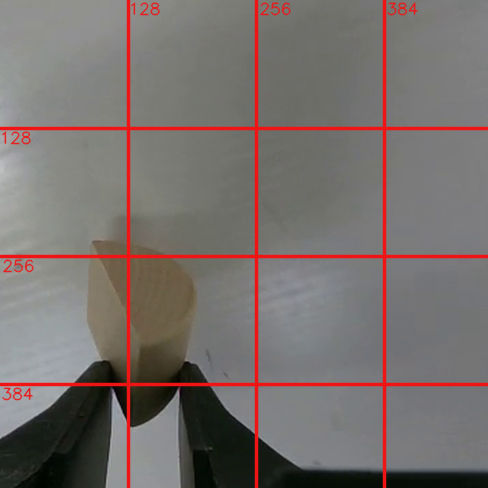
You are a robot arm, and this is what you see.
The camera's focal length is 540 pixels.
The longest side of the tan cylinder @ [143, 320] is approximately 5 cm.
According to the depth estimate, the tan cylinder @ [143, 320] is 13 cm from the camera.
